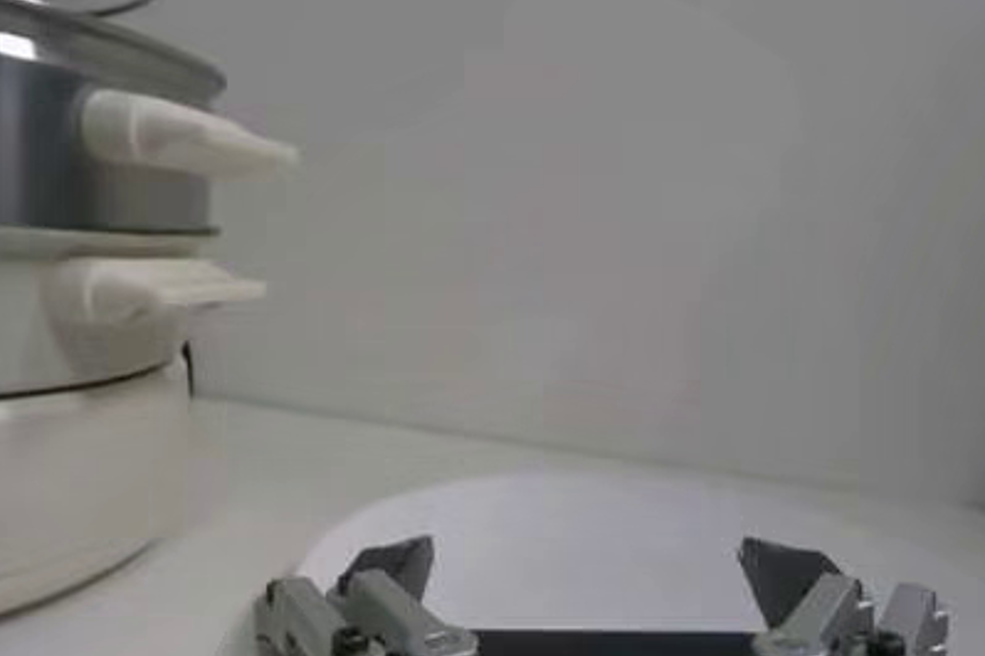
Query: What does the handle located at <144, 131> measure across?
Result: approx. 2.3 centimetres
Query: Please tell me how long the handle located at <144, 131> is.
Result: approx. 8.2 centimetres
